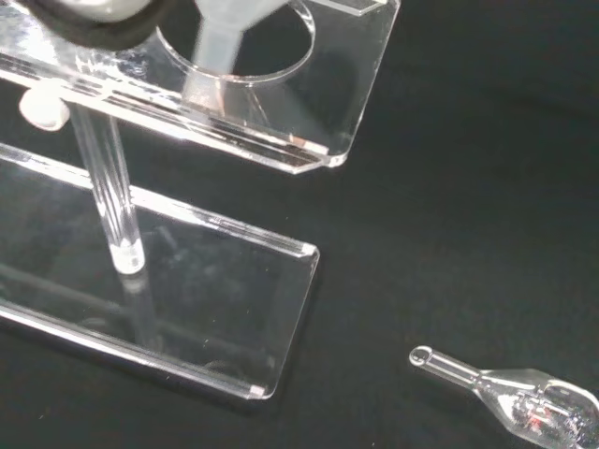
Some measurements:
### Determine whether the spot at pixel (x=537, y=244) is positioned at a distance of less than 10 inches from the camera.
No.

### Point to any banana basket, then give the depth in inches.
Not in this picture.

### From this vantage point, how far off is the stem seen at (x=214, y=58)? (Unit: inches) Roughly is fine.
6 inches.

